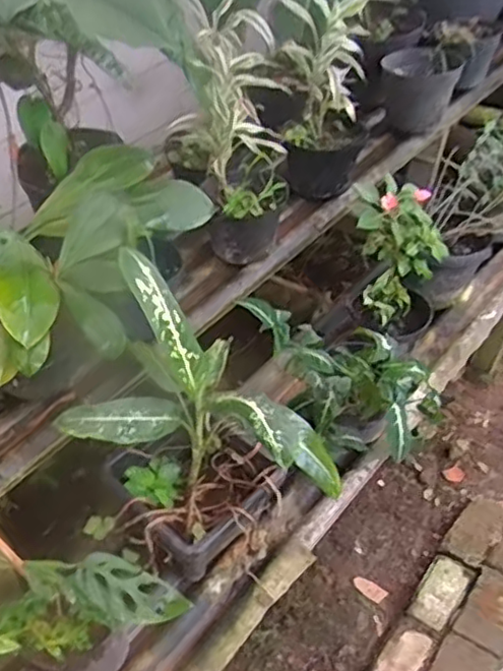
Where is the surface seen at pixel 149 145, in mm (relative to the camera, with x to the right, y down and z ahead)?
(-225, -399, 1444)

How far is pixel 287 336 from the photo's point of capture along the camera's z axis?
3.911 feet

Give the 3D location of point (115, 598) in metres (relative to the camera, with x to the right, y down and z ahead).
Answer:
(-0.188, 0.363, 0.844)

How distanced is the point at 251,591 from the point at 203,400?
15.99 inches

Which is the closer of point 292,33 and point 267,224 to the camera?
point 267,224

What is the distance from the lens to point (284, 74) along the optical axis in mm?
1536

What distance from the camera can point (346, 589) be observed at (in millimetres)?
1634

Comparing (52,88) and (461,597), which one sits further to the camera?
(461,597)

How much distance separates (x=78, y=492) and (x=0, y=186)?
0.902 meters

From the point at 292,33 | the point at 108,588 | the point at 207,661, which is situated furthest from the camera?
the point at 292,33

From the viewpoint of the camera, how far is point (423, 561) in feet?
5.640

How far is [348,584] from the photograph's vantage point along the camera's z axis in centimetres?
164.8

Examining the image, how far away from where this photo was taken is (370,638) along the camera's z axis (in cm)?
152.2

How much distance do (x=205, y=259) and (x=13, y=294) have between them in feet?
1.667

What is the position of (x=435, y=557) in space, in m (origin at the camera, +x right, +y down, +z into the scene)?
(0.463, 0.570, 1.646)

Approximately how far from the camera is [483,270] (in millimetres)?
1783

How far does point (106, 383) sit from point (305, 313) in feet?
4.482

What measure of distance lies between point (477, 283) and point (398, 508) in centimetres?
63.4

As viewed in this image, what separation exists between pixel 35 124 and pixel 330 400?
743 mm

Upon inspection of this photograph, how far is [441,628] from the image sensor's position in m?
1.518

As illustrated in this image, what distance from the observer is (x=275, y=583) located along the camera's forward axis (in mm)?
1120

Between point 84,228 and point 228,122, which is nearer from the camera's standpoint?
point 84,228

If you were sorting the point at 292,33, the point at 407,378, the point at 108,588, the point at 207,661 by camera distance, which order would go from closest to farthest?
the point at 108,588 → the point at 207,661 → the point at 407,378 → the point at 292,33
